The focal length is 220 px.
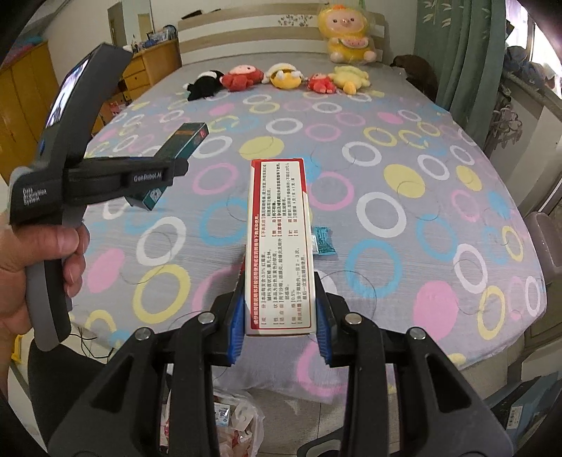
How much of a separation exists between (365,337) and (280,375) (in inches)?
9.08

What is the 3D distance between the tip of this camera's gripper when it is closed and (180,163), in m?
0.153

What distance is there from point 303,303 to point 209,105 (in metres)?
0.867

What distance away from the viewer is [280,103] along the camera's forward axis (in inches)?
27.05

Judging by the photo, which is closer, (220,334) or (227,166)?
(220,334)

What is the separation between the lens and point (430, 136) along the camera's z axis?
1.861 feet

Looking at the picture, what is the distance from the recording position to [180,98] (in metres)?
0.843

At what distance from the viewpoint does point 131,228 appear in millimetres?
377

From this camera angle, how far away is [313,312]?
89 millimetres

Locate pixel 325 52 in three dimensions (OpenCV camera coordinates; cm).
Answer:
(36.6, -142.1, 132.8)

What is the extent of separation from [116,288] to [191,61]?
203.9 centimetres

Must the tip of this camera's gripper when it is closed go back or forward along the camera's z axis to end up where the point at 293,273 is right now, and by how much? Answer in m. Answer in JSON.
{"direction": "back", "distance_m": 0.033}

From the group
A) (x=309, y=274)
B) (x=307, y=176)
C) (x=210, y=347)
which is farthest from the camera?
(x=307, y=176)

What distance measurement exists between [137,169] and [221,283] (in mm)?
235

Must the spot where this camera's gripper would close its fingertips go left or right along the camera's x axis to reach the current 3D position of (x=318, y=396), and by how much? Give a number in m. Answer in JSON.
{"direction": "right", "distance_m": 0.048}

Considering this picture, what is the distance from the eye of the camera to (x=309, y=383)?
0.225 m

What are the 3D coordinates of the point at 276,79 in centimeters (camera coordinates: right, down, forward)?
(-2.0, -59.9, 74.6)

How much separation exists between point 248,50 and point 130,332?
1.987 meters

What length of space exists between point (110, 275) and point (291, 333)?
0.402 metres

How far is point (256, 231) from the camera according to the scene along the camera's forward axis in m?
0.105

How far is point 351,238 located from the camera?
0.352 metres

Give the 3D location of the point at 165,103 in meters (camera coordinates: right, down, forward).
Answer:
(-0.565, -0.598, 0.825)

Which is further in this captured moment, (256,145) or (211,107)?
(211,107)

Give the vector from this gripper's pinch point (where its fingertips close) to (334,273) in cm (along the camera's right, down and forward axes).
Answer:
(8.0, 3.6, 18.5)

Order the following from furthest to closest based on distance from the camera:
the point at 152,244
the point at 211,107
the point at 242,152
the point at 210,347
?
the point at 211,107, the point at 242,152, the point at 152,244, the point at 210,347

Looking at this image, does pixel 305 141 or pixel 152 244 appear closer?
pixel 152 244

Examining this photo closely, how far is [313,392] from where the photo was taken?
22.1 centimetres
